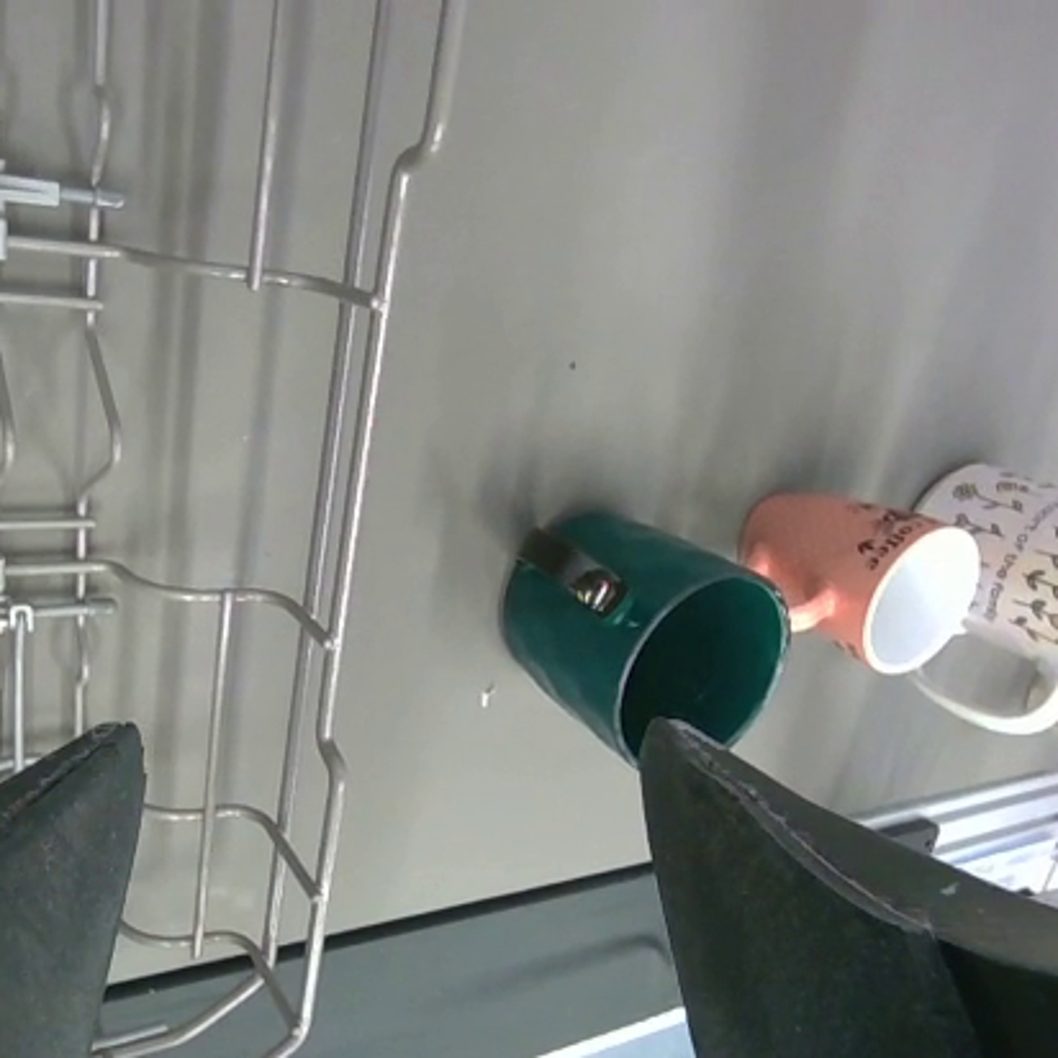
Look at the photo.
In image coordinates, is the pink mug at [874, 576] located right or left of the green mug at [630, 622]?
Right
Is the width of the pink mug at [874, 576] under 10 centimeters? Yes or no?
Yes
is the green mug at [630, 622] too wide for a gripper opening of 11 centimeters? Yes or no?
No
